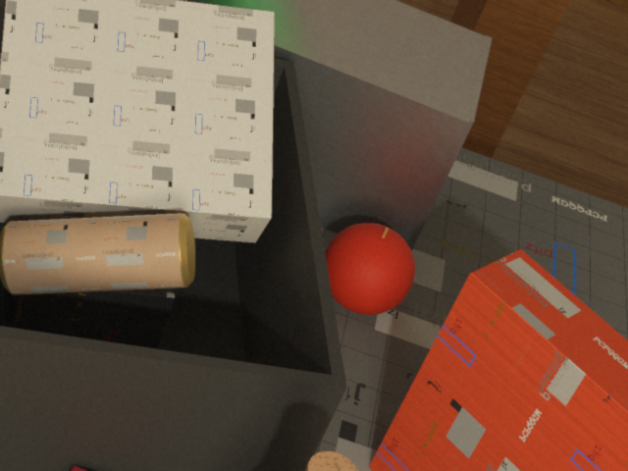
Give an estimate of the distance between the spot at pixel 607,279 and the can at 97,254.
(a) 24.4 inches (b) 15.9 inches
(a)
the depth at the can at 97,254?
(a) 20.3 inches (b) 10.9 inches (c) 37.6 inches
(c)
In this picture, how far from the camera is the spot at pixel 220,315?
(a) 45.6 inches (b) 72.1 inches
(a)
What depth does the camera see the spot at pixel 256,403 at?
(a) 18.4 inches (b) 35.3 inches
(b)
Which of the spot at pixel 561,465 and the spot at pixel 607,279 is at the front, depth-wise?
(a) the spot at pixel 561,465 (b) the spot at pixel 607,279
(a)
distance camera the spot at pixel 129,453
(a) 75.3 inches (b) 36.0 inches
(b)
